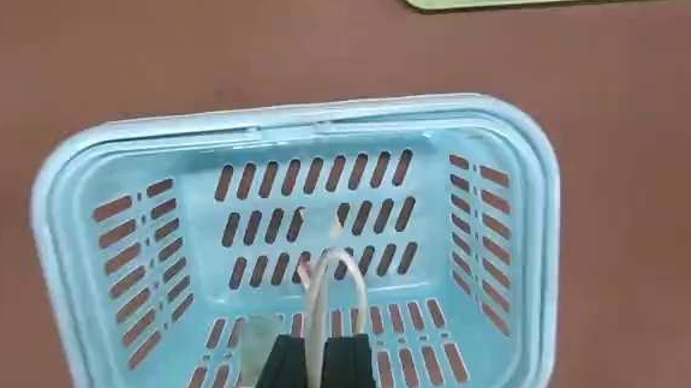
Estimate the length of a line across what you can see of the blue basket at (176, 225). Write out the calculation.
True span ≈ 31.9 cm
Edges: (43, 264), (557, 258)
Apparent span = √((557 − 43)² + (264 − 258)²) = 514 px
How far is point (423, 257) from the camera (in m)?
0.483
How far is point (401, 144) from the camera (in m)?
0.453
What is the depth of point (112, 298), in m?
0.331
